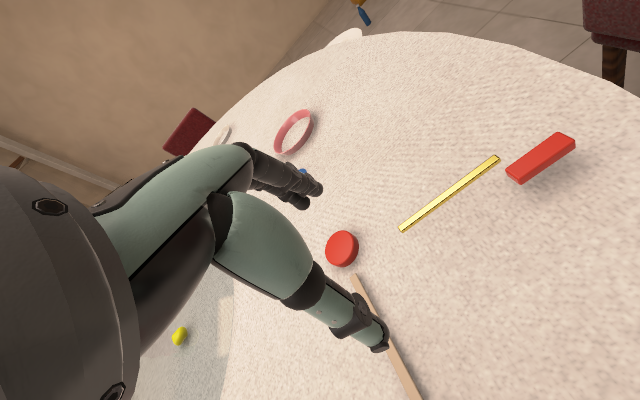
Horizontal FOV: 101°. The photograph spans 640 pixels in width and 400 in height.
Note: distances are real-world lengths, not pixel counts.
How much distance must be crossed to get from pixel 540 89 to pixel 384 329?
47.2cm

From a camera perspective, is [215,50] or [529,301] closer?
[529,301]

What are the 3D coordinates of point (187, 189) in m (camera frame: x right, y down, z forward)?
(-0.036, -0.003, 0.071)

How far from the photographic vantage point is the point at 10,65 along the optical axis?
11.174ft

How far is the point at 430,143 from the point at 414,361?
358 millimetres

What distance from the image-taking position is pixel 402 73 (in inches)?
25.00

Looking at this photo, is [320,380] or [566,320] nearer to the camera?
[566,320]

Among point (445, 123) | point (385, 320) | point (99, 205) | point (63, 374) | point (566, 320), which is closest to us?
point (63, 374)

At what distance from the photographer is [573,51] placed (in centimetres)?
121.2

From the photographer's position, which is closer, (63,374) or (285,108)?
(63,374)

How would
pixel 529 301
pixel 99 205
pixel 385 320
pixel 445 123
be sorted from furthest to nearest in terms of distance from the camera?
1. pixel 445 123
2. pixel 385 320
3. pixel 529 301
4. pixel 99 205

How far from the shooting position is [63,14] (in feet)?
10.605

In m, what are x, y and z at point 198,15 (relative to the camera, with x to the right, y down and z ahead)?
(-1.652, -2.509, 3.571)

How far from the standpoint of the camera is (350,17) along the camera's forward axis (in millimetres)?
3078

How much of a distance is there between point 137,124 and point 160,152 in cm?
56.4

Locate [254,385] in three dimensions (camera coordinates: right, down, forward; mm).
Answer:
(-129, 364, 516)

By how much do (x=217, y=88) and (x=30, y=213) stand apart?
4.822 metres

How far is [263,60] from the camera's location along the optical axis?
412.9 centimetres

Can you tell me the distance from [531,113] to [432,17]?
215.7 centimetres

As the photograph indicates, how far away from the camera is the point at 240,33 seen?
150.58 inches

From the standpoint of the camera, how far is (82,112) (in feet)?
12.955

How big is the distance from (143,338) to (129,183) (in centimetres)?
3.9

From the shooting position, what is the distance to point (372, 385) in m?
0.372
